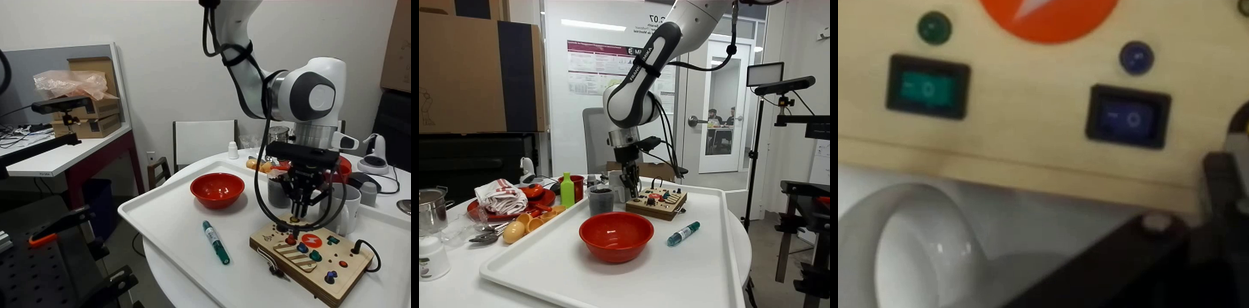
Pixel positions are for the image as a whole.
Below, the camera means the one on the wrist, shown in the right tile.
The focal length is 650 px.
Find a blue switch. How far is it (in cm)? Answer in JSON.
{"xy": [1129, 118], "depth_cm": 17.1}
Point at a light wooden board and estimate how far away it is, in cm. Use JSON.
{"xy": [1026, 143], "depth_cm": 17.4}
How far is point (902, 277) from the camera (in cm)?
20.9
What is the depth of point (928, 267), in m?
0.207
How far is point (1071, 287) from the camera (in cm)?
10.3
